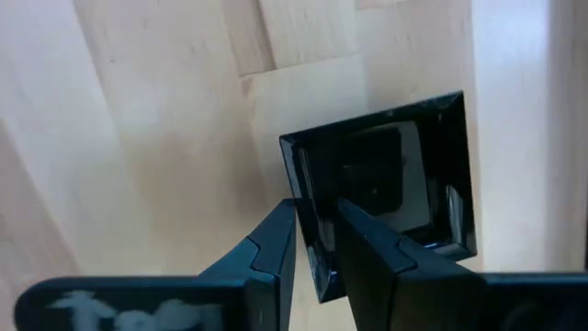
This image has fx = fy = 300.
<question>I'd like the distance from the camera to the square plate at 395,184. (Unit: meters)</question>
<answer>0.113 meters</answer>
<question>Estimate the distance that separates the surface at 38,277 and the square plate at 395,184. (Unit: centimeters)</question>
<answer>13.6 centimeters</answer>
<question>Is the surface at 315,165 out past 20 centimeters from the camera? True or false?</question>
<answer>false</answer>
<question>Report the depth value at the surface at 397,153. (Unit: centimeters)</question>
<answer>11.2 centimeters</answer>
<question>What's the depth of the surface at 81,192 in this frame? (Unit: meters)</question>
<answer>0.104 meters</answer>
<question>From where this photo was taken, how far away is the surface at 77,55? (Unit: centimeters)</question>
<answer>9.5 centimeters</answer>
